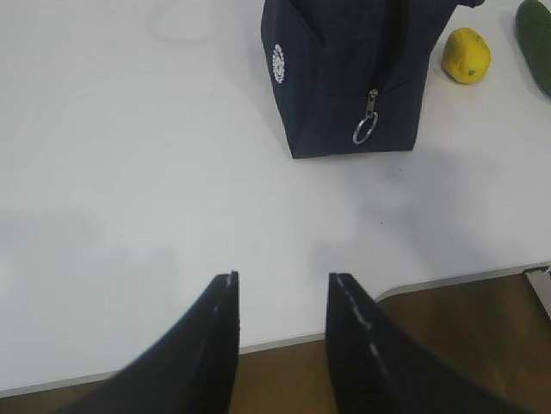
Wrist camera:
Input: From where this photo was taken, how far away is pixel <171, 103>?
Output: 48.1 centimeters, roughly.
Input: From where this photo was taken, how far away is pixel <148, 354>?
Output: 7.8 centimeters, roughly.
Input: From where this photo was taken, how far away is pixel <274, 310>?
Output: 34.3 centimeters, roughly.
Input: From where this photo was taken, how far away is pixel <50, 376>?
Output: 30.6 centimeters, roughly.
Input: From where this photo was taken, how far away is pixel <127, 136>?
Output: 44.7 centimeters, roughly.
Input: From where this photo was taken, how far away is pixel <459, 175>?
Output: 43.9 centimeters, roughly.
